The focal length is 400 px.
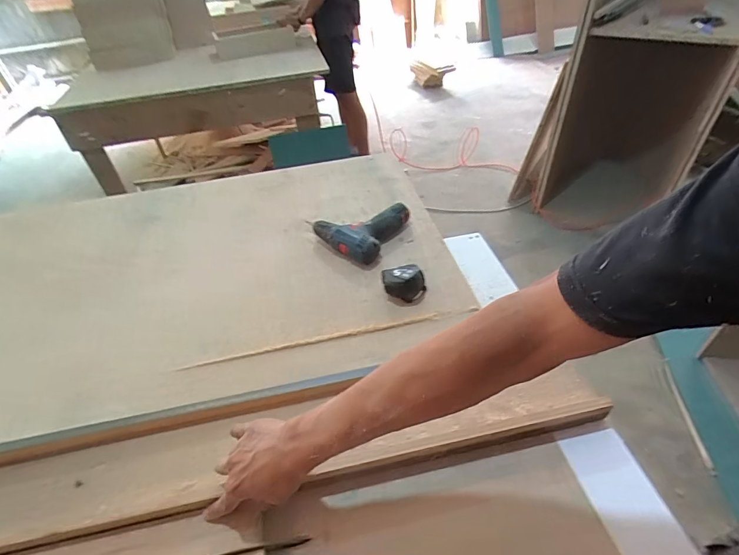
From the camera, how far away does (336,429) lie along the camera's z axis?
39.5cm

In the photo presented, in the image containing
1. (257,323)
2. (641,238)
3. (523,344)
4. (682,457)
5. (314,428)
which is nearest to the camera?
(641,238)

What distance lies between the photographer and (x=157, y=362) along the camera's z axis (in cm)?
67.6

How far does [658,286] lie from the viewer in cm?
26.6

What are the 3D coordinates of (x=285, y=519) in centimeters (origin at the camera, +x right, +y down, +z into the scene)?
(-10.3, 29.7, 49.4)

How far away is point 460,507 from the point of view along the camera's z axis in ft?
1.632

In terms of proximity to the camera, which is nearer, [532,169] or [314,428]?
[314,428]

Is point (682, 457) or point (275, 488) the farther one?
point (682, 457)

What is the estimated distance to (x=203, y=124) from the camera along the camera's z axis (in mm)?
1772

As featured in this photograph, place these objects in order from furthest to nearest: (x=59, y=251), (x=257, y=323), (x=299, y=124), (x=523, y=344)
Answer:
(x=299, y=124) > (x=59, y=251) > (x=257, y=323) > (x=523, y=344)

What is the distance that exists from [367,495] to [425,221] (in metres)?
0.593

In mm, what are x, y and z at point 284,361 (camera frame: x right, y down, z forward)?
(-142, 140, 672)

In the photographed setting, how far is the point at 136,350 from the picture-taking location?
0.701 metres

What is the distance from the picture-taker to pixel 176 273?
32.24 inches

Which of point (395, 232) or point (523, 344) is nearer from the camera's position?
point (523, 344)

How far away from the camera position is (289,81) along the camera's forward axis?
5.946 ft

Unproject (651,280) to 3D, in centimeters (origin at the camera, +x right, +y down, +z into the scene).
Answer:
(18.8, 0.2, 26.8)

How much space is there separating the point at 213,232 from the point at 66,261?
12.70 inches

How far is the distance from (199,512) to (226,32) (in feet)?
8.217

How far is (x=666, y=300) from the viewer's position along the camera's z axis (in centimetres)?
26.5

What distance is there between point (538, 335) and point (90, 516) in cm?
56.4

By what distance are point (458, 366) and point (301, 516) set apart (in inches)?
12.30

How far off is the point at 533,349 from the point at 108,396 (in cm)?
64.7
